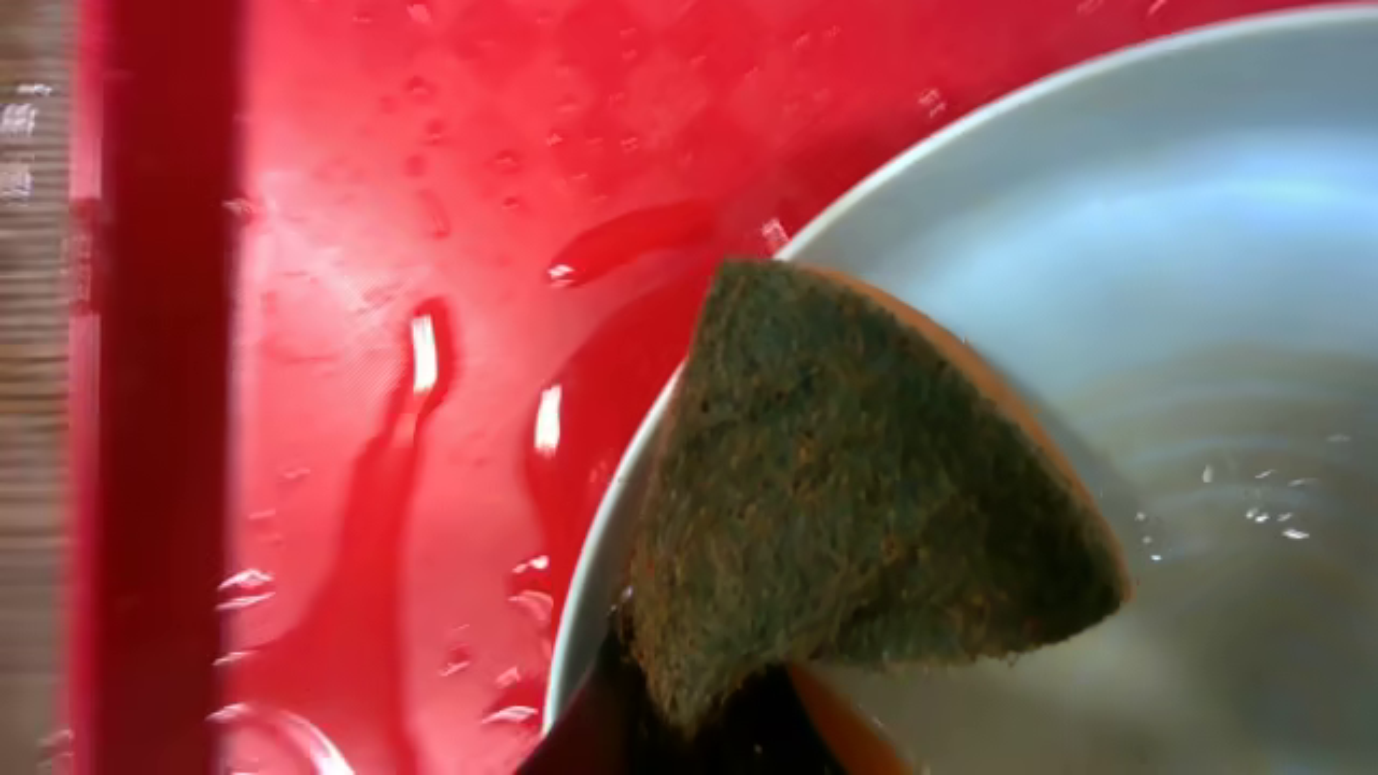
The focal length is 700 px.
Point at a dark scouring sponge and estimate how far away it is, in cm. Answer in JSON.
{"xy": [873, 530], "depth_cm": 7.9}
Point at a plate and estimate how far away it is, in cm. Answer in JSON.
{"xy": [1122, 227], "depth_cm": 9.1}
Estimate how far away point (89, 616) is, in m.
0.10
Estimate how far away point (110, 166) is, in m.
0.10
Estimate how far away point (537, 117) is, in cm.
10.4
